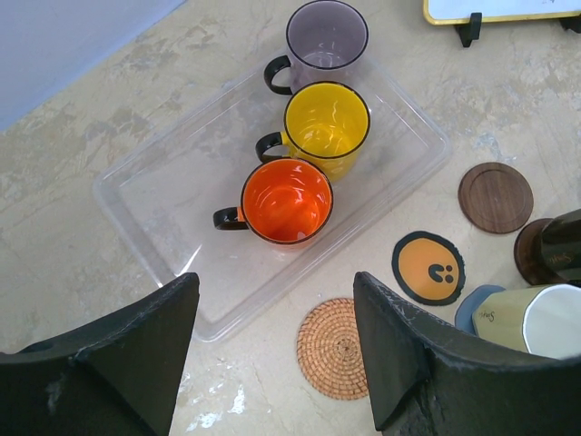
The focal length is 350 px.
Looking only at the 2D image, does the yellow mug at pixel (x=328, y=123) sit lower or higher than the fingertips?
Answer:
Higher.
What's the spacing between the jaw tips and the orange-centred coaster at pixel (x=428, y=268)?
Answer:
31.4 centimetres.
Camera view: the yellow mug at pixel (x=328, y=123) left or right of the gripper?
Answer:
Right.
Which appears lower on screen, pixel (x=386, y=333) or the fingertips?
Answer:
Pixel (x=386, y=333).
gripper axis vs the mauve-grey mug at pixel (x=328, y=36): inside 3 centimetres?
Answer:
No.
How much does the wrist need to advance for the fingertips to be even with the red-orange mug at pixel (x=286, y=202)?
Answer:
21.5 centimetres.
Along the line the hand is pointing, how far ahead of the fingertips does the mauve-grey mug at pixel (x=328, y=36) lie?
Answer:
37.5 centimetres.
